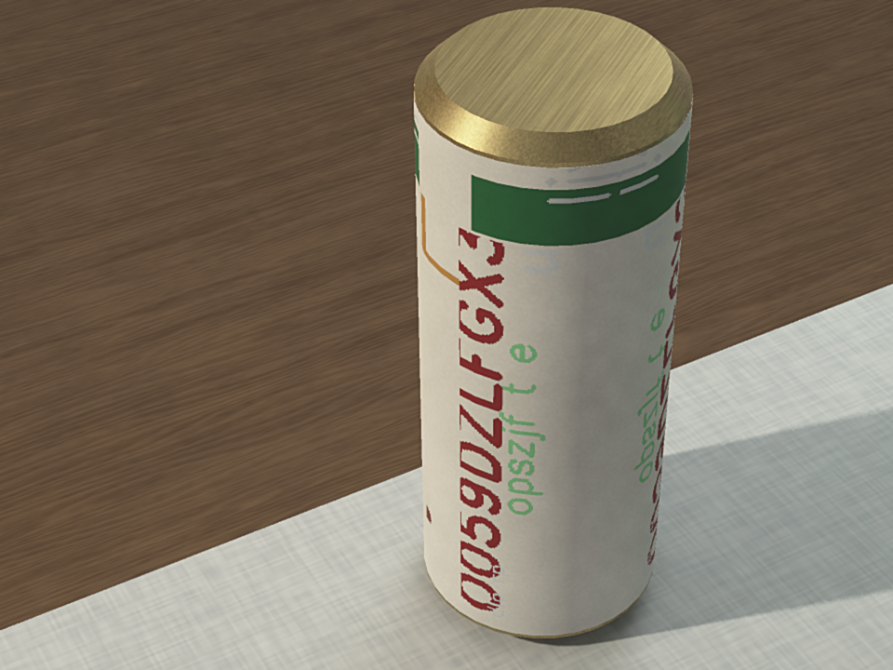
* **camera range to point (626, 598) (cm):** 43.1
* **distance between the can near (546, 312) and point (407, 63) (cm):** 201.9
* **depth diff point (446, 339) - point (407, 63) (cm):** -197.4
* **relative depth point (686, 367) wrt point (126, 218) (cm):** -161.1
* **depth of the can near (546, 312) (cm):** 37.0
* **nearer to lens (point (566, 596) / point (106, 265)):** point (566, 596)
